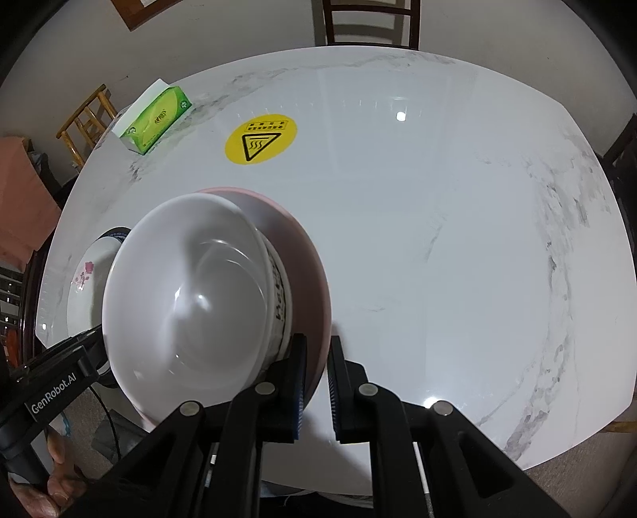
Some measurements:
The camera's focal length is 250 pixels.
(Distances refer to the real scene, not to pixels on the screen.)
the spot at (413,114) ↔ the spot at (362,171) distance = 0.13 m.
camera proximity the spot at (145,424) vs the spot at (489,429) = The spot at (489,429).
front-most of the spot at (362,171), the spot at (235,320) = The spot at (235,320).
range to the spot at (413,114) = 0.25 m.
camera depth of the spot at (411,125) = 0.25 m.
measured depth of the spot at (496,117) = 0.24 m.
